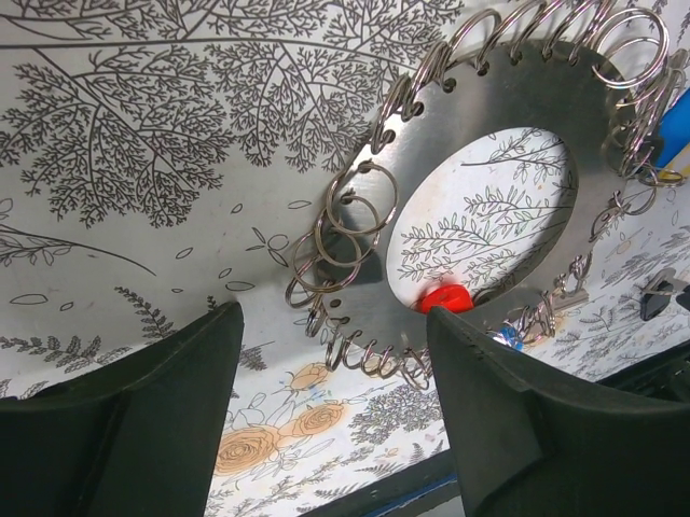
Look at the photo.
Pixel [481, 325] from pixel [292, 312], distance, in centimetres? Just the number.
10

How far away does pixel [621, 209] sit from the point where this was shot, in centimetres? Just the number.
20

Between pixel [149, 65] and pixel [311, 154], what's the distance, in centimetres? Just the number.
5

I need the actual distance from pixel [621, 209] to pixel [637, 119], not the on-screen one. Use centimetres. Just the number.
5

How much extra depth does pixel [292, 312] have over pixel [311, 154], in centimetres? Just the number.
4

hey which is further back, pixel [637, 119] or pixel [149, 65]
pixel [637, 119]

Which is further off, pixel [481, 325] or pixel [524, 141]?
pixel [481, 325]

